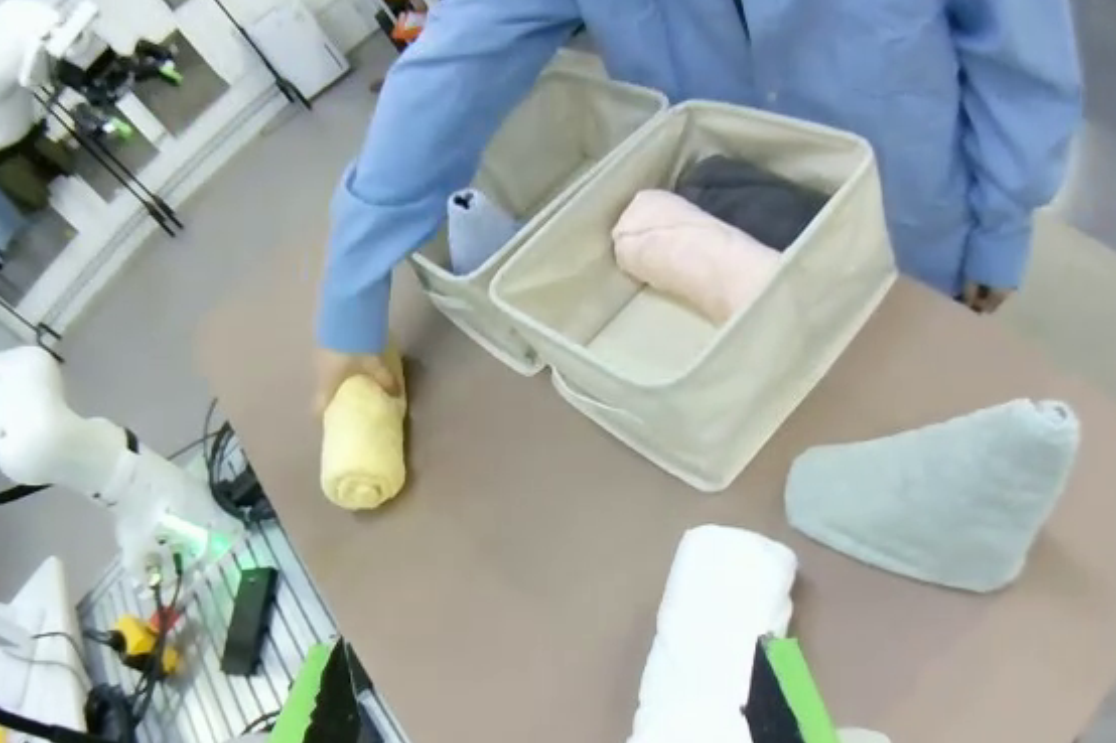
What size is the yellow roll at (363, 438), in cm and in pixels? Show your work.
Physical size ≈ 13.3 cm
Opposite edges: (361, 508), (365, 377)
Apparent size = √((365 − 361)² + (508 − 377)²) = 131 px
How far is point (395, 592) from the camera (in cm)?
66.6
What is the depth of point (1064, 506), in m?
0.441
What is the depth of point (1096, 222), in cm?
144.1
